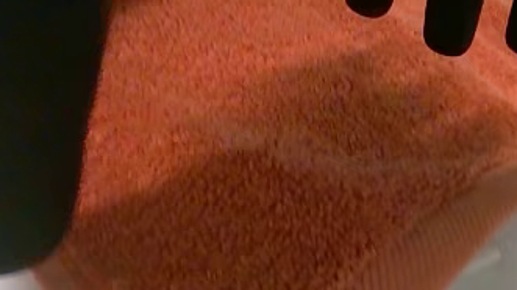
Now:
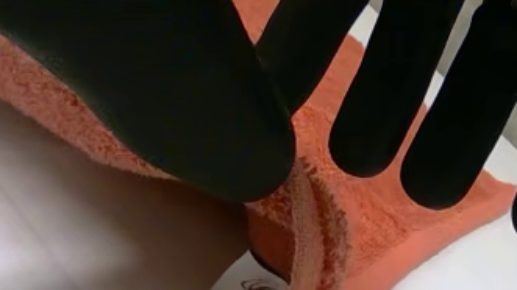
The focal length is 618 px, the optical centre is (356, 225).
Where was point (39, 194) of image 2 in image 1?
hidden
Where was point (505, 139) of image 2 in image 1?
out of view
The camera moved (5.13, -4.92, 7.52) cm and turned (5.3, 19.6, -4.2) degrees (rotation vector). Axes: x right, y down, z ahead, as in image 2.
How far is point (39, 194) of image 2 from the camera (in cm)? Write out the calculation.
In image 1: hidden, so can't triangulate
Depth by eye ≈ 18.5 cm
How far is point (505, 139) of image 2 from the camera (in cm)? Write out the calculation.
In image 1: out of view, so can't triangulate
Depth by eye ≈ 64.0 cm
